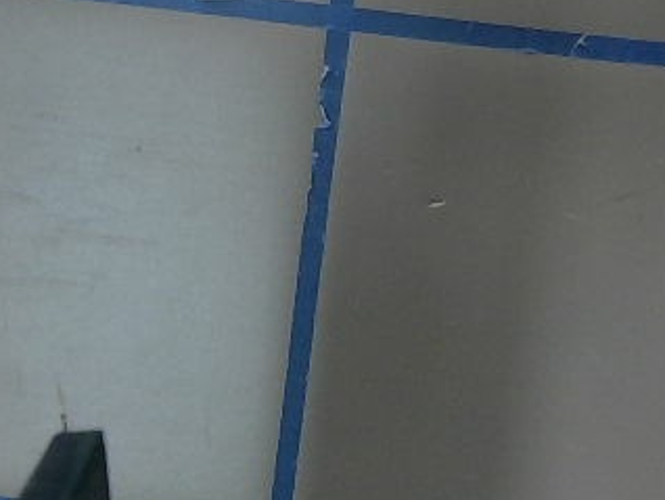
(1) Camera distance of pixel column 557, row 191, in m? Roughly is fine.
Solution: 0.41
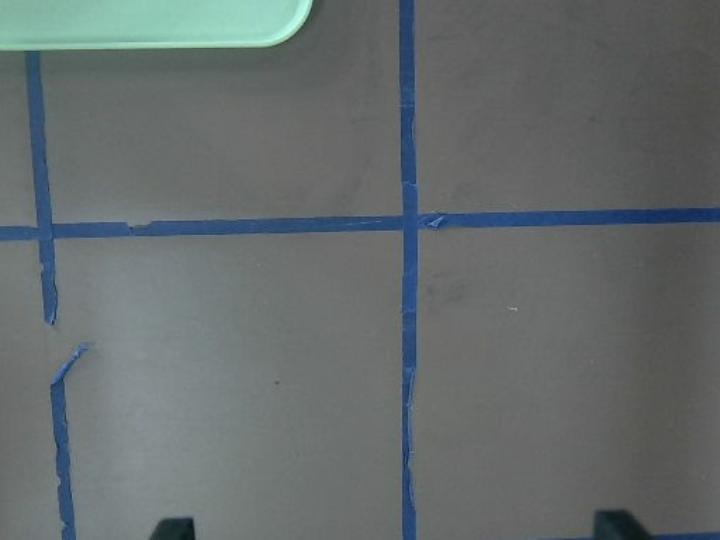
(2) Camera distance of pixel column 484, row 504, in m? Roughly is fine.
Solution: 0.47
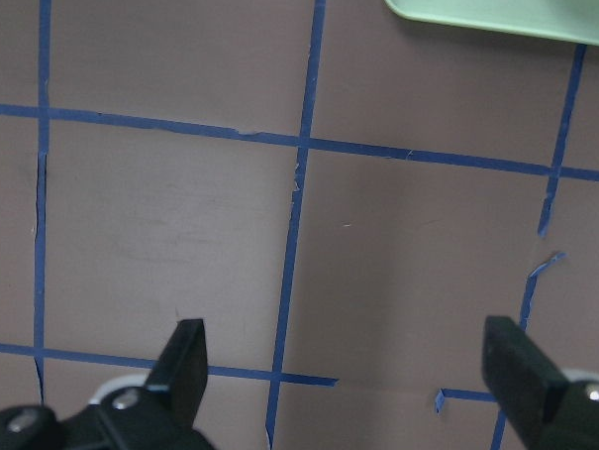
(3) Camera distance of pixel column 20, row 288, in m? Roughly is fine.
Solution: 0.45
